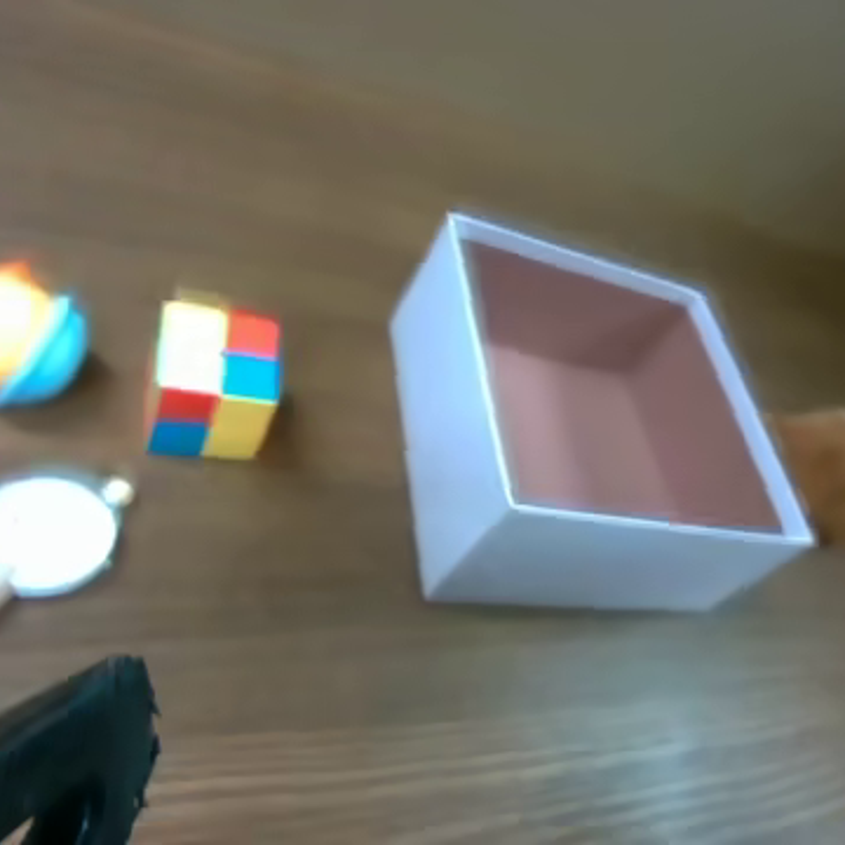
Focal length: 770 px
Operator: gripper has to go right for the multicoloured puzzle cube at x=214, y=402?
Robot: No
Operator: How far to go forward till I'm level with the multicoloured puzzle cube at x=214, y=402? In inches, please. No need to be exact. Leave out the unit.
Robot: 9
